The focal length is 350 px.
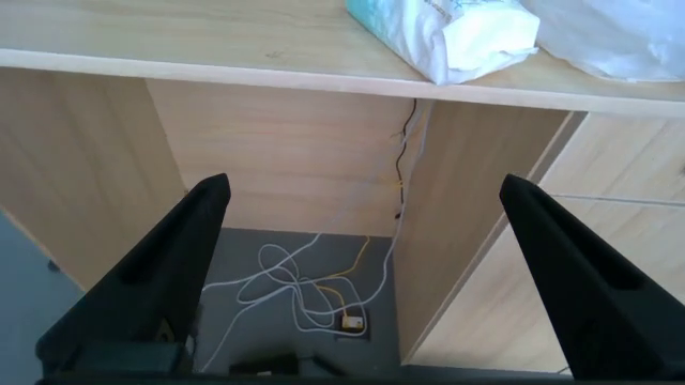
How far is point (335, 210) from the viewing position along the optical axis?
1.254 meters

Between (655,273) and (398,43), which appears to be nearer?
(398,43)

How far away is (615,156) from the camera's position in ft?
1.367

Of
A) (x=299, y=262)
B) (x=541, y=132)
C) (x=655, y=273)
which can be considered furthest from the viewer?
(x=299, y=262)

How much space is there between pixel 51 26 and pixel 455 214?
0.683m

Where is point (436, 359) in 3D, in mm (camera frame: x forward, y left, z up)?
(1007, -270, -468)

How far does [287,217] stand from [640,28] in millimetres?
1096

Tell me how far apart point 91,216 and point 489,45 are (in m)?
0.797

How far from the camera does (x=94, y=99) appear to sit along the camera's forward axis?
2.345 ft

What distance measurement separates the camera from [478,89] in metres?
0.337

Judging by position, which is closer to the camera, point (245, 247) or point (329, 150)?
point (329, 150)

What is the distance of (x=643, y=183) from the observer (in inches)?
17.76

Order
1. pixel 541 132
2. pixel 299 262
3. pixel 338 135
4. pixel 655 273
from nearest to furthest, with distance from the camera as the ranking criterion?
1. pixel 541 132
2. pixel 655 273
3. pixel 338 135
4. pixel 299 262

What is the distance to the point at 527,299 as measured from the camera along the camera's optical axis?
70.9 cm

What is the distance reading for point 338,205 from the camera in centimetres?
123.8

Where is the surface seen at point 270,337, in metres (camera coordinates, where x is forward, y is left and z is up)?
(1.122, 0.228, -0.449)

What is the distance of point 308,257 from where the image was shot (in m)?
1.297

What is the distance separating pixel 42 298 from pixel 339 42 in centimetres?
136.1

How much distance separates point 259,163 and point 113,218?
42.1cm

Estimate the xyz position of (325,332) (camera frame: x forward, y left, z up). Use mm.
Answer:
(1141, 51, -438)

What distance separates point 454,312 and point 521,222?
71.0cm

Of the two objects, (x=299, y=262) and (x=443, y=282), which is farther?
(x=299, y=262)

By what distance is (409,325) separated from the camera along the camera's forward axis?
1020 mm
